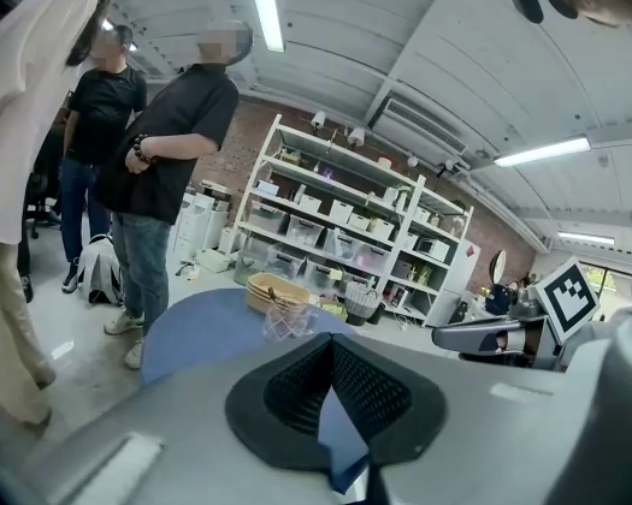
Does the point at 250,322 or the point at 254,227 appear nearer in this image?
the point at 250,322

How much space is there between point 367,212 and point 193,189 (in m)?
2.655

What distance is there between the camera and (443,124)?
1790 mm

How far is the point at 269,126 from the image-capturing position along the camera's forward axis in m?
2.403

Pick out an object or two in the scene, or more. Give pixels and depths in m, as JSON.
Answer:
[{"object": "containers", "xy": [290, 322], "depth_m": 0.354}]

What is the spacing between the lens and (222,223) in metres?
2.402

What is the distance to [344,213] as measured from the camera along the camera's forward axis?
6.775 feet

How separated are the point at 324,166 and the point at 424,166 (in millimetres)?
1688

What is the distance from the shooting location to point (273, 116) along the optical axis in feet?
7.786

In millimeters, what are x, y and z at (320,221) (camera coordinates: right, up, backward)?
(65, 427, -2492)

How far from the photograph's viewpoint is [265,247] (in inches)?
104.55

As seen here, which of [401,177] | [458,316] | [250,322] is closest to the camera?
[250,322]

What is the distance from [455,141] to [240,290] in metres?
2.846

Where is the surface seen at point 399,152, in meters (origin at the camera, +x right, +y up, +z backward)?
(1.299, 1.606, -2.488)

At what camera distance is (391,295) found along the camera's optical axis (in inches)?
99.32

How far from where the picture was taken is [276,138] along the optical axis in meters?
2.437

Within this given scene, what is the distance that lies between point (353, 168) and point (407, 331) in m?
2.360

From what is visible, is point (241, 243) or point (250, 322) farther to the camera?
point (241, 243)
